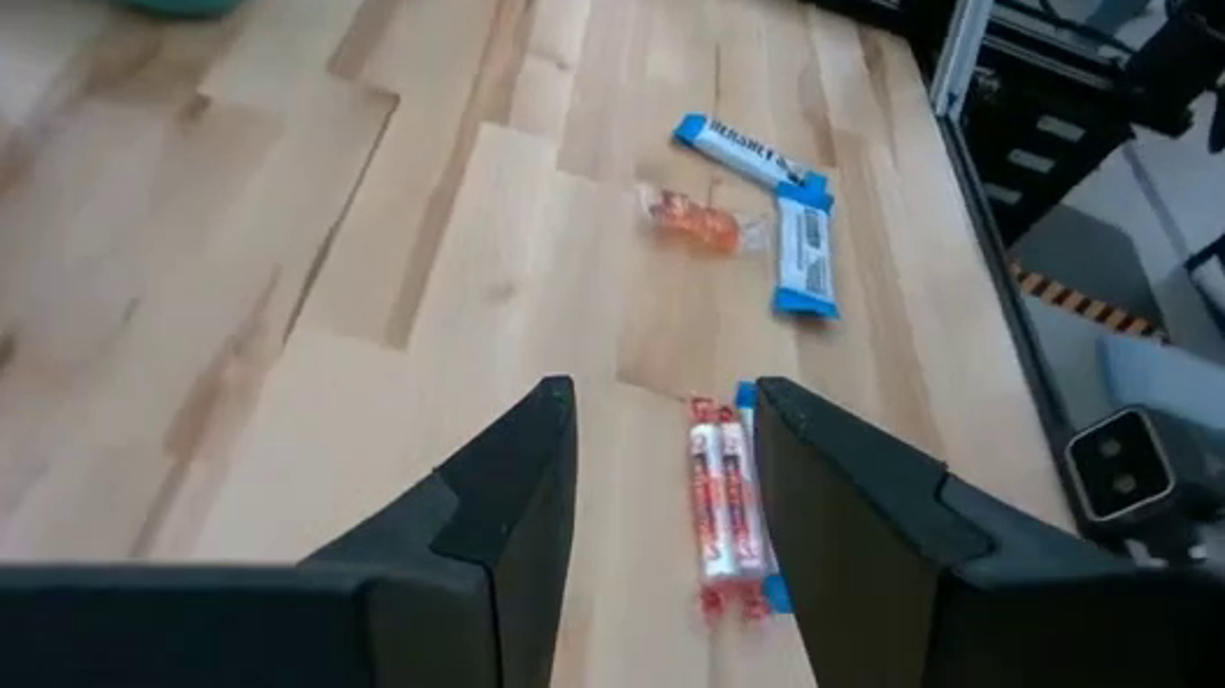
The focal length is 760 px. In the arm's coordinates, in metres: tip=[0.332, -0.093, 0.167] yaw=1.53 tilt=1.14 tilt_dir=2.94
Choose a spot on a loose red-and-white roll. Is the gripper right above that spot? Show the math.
Loose red-and-white roll: pixel (721, 510)
Going straight down, the gripper lands: below the image
Offset right in the image ≈ 0.093 m
Offset up in the image ≈ 0.072 m
Image right, in the arm's axes = (cos(yaw), sin(yaw)) = (cos(1.53), sin(1.53)) = (0.041, 0.999)
Image up, in the arm's axes = (-sin(yaw), cos(yaw)) = (-0.999, 0.041)
Move = offset right * image right + offset up * image up = 0.093 * (0.041, 0.999) + 0.072 * (-0.999, 0.041) = (-0.068, 0.096) m
Goal = tip + move = (0.332, -0.093) + (-0.068, 0.096) = (0.264, 0.003) m
Distance to move = sqrt((-0.068)^2 + 0.096^2) = 0.118 m
Lined up (within 0.02 m)? 0.118 >= 0.02, so no
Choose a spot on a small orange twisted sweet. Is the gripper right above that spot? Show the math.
Small orange twisted sweet: pixel (691, 221)
Going straight down, the gripper lands: below the image
Offset right in the image ≈ 0.091 m
Offset up in the image ≈ 0.227 m
Image right, in the arm's axes = (cos(yaw), sin(yaw)) = (cos(1.53), sin(1.53)) = (0.041, 0.999)
Image up, in the arm's axes = (-sin(yaw), cos(yaw)) = (-0.999, 0.041)
Move = offset right * image right + offset up * image up = 0.091 * (0.041, 0.999) + 0.227 * (-0.999, 0.041) = (-0.223, 0.100) m
Goal = tip + move = (0.332, -0.093) + (-0.223, 0.100) = (0.109, 0.007) m
Distance to move = sqrt((-0.223)^2 + 0.100^2) = 0.244 m
Lined up (within 0.02 m)? 0.244 >= 0.02, so no
